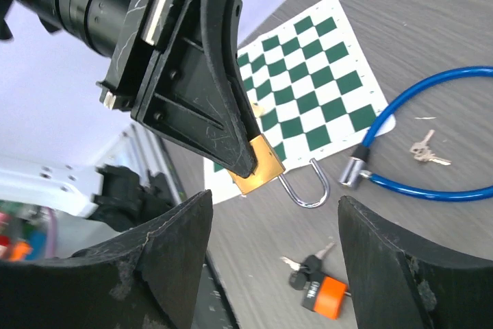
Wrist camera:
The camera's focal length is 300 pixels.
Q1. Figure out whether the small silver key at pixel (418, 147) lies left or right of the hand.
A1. Right

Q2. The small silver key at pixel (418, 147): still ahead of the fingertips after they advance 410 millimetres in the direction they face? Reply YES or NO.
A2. NO

